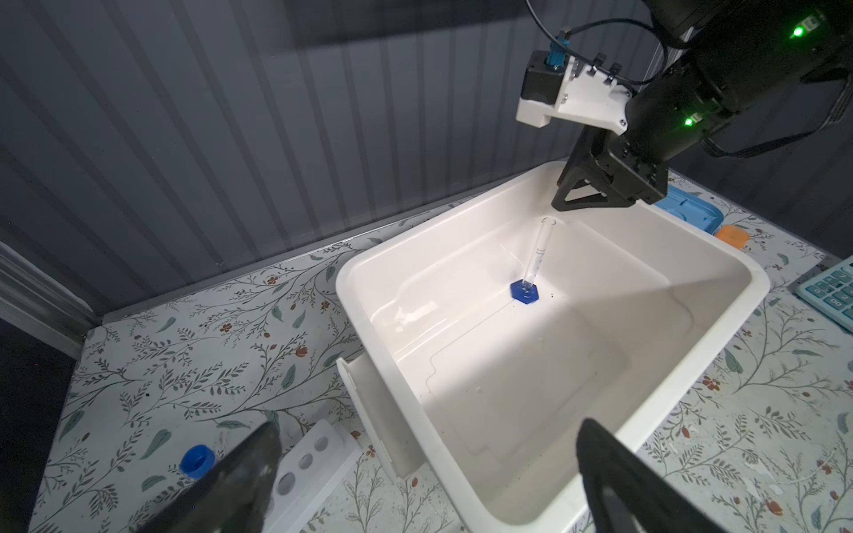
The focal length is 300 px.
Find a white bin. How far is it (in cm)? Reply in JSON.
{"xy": [496, 371], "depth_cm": 38.4}
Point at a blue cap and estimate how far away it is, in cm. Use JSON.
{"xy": [197, 463], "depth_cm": 18.5}
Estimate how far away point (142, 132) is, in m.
0.37
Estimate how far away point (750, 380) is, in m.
0.37
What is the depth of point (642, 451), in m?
0.33
